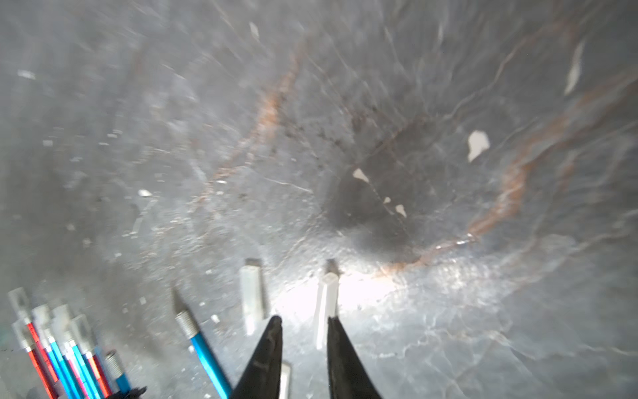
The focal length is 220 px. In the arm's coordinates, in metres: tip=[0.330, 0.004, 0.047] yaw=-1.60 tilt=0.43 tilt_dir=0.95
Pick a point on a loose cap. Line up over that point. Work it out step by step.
Loose cap: pixel (326, 300)
Spot straight below the gripper: (332, 278)
Gap right in the picture ≈ -0.004 m
Gap up in the picture ≈ -0.014 m
Picture right, in the arm's axes = (cos(yaw), sin(yaw)) = (cos(-1.60), sin(-1.60)) = (-0.029, -1.000)
Picture up, in the arm's axes = (-sin(yaw), cos(yaw)) = (1.000, -0.029)
Move = gap right · picture right + gap up · picture up = -0.004 · (-0.029, -1.000) + (-0.014) · (1.000, -0.029) = (-0.014, 0.004) m
New position = tip + move = (0.330, 0.004) + (-0.014, 0.004) = (0.316, 0.008) m
Length of the move = √((-0.014)² + 0.004²) = 0.015 m
Lined up already (within 0.02 m)? 0.015 < 0.02, so yes
